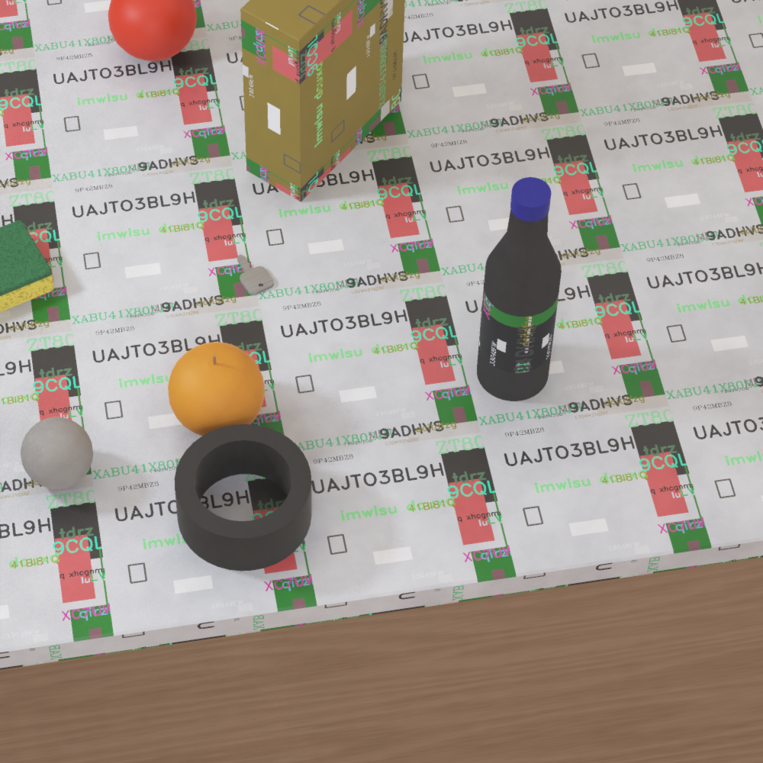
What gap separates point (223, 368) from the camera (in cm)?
197.1

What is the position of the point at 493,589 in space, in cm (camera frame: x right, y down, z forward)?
(8.8, 16.4, 195.8)

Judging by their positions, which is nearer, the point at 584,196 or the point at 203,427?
the point at 203,427

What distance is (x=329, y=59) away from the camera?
206.9 centimetres

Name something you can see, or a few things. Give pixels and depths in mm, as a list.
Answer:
- key (254, 277): 2113 mm
- ball (56, 452): 1944 mm

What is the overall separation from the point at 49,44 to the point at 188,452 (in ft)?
1.669

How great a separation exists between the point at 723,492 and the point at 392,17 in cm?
50.1

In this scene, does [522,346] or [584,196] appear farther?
[584,196]

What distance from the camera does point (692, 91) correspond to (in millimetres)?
2252

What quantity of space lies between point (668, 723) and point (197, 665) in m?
0.545

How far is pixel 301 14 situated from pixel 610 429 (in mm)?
423

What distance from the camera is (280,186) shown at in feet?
7.117

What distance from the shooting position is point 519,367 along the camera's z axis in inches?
79.02

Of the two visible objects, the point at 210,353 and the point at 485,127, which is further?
the point at 485,127

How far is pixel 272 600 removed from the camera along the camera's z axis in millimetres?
1930

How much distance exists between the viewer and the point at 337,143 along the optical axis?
2169 mm

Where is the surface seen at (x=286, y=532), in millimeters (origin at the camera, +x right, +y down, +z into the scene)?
(-74, 118, 1924)

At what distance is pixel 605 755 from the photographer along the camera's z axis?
2805 mm
